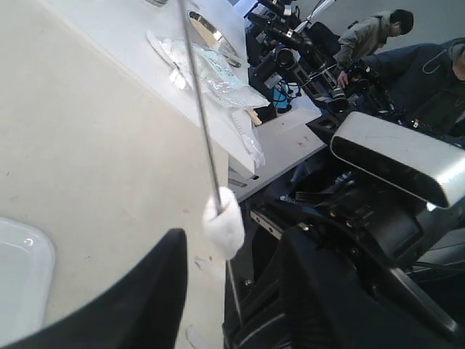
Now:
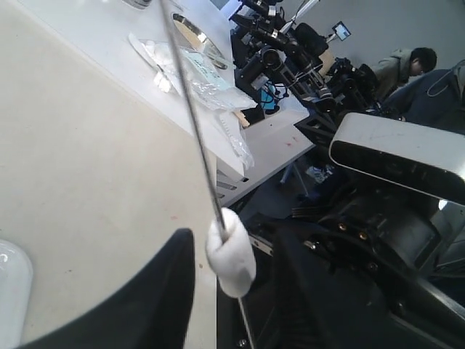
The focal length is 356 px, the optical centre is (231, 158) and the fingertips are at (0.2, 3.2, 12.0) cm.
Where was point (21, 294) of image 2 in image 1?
[44, 277]
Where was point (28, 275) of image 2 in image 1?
[51, 259]
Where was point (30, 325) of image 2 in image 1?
[52, 305]
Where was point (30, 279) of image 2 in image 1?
[52, 263]
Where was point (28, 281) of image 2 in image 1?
[51, 265]
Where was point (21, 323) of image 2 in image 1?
[44, 303]
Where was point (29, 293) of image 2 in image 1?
[52, 275]
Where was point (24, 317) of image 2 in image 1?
[46, 297]
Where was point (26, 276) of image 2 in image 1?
[49, 260]
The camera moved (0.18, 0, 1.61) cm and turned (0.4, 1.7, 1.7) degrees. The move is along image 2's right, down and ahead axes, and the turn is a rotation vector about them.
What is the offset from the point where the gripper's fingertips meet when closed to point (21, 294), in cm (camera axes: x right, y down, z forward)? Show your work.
In image 1: (44, 277)
Lens distortion: small
Without the rotation = (44, 277) rotated by (-0.4, -1.7, -1.7) degrees = (34, 287)
Disparity in x = 34 - 21 = 13 px
Pixels from centre = 34 - 231 = -197 px
Depth = (focal length * move right - pixels from centre * move ahead) / disparity = (356 * 0.18 - (-197) * 1.61) / 13 = (64.08 - (-317.17)) / 13 = 381.25 / 13 = 29.3 cm
Right of the camera ≈ -17.0 cm
Down from the camera ≈ 11.1 cm
Offset = (right, down, depth) - fingertips = (-17.0, 11.1, 29.3) - (0.2, 3.2, 12.0) = (-17.2, 7.9, 17.3) cm
Between the fingers? no
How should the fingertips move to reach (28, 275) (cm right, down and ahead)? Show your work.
In image 1: (51, 259)
Lens distortion: small
Without the rotation = (51, 259) rotated by (-0.4, -1.7, -1.7) degrees = (40, 269)
Disparity in x = 40 - 28 = 12 px
Pixels from centre = 40 - 231 = -191 px
Depth = (focal length * move right - pixels from centre * move ahead) / disparity = (356 * 0.18 - (-191) * 1.61) / 12 = (64.08 - (-307.51)) / 12 = 371.59 / 12 = 31.0 cm
Right of the camera ≈ -17.4 cm
Down from the camera ≈ 10.0 cm
Offset = (right, down, depth) - fingertips = (-17.4, 10.0, 31.0) - (0.2, 3.2, 12.0) = (-17.6, 6.8, 19.0) cm
Between the fingers? no
